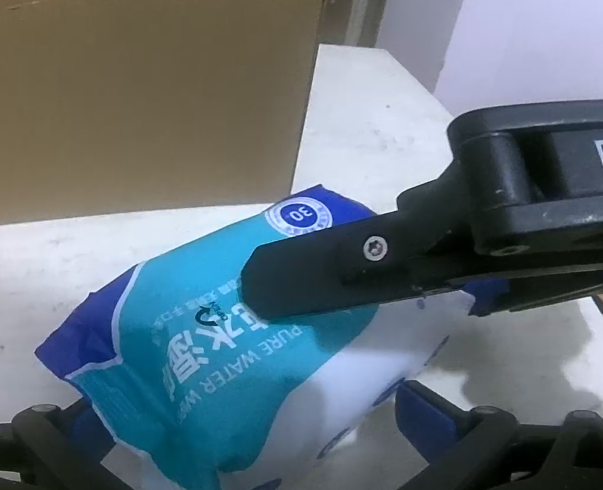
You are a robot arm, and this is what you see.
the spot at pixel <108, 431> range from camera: 105 millimetres
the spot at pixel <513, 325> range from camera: 196 millimetres
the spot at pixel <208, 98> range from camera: 195 millimetres
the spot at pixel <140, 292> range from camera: 115 millimetres
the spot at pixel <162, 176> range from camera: 218 millimetres
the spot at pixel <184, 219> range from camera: 211 millimetres
